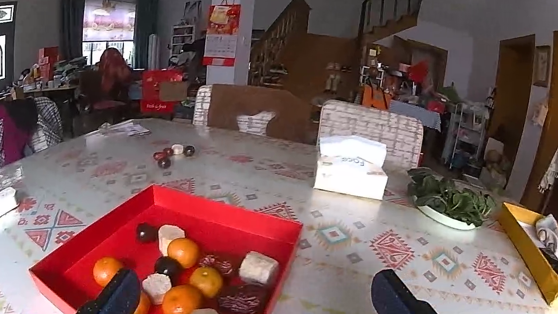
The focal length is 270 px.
> Starting at the middle of the photo, does the path to the dark fruit at (165, 265) head towards or away from the left border?
towards
> Is the dark fruit at (165, 265) closer to the left or right edge of the photo?
left
